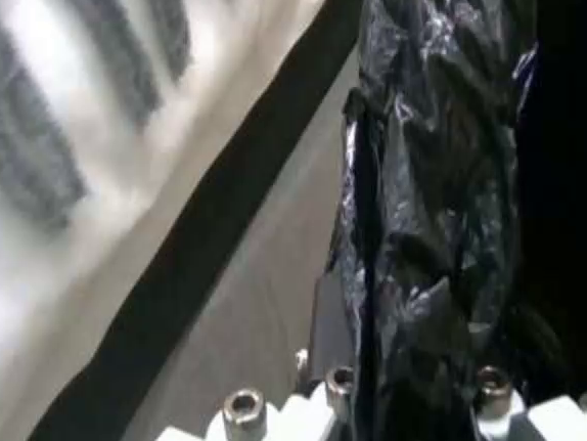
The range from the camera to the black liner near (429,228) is 10.2 cm.
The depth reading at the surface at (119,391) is 35.7 cm.
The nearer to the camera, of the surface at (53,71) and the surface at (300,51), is the surface at (53,71).
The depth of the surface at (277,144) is 51.7 cm.
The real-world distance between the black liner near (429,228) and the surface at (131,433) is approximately 32.7 cm.
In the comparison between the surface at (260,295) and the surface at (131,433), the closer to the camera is the surface at (131,433).
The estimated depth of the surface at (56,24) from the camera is 25.3 cm.
